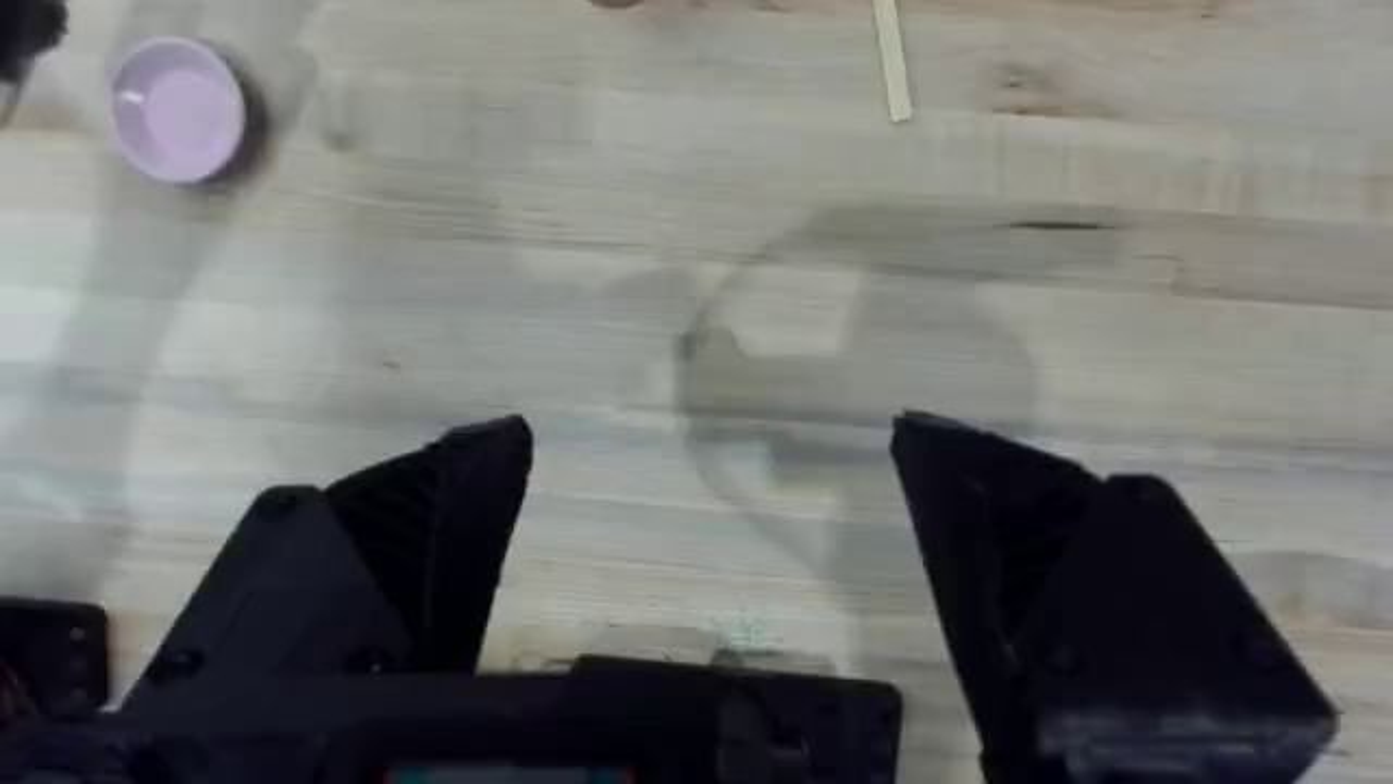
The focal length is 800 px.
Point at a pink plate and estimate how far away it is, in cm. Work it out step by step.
Pixel: (177, 90)
Opposite edges: (114, 109), (244, 109)
Span in pixels = 244 - 114 = 130 px
Real span: about 7.7 cm
Distance from the camera = focal length * real span / span in pixels = 800 * 7.7 / 130 = 47.4 cm
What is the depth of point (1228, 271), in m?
0.440
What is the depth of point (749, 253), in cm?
45.2
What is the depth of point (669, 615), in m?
0.486
